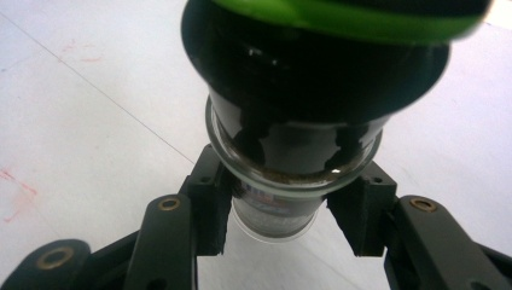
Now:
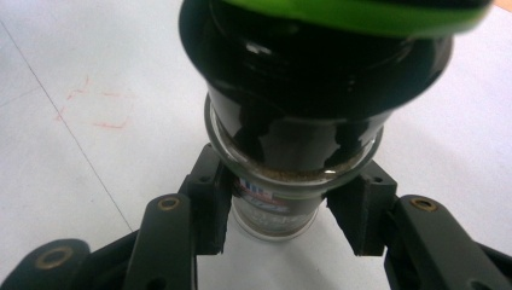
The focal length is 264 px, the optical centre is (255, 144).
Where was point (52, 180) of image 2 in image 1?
[62, 88]
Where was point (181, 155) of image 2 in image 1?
[135, 66]
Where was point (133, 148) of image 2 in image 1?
[107, 67]
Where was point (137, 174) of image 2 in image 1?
[110, 78]
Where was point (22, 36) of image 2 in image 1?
[26, 25]
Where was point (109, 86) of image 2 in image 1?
[88, 42]
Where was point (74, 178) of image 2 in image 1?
[74, 85]
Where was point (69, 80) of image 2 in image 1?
[62, 43]
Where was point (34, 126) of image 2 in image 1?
[45, 67]
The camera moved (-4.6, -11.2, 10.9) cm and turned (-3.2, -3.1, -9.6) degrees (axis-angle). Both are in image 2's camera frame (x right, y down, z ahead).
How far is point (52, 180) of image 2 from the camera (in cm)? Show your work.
In image 1: (62, 88)
Lens distortion: small
Corrected for the turn = (62, 88) rotated by (3.2, 3.1, 9.6) degrees = (93, 45)
Disparity in y = 45 − 180 = -135 px
Pixels from centre = 45 − 144 = -99 px
Depth = (focal length × move down − pixels from centre × move ahead) / disparity = (264 × (-11.2) − (-99) × 10.9) / (-135) = (-2956.8 − (-1079.1)) / (-135) = -1877.7 / (-135) = 13.9 cm
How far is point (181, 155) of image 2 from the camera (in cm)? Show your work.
In image 1: (135, 66)
Lens distortion: small
Corrected for the turn = (135, 66) rotated by (3.2, 3.1, 9.6) degrees = (165, 34)
Disparity in y = 34 − 155 = -121 px
Pixels from centre = 34 − 144 = -110 px
Depth = (focal length × move down − pixels from centre × move ahead) / disparity = (264 × (-11.2) − (-110) × 10.9) / (-121) = (-2956.8 − (-1199)) / (-121) = -1757.8 / (-121) = 14.5 cm
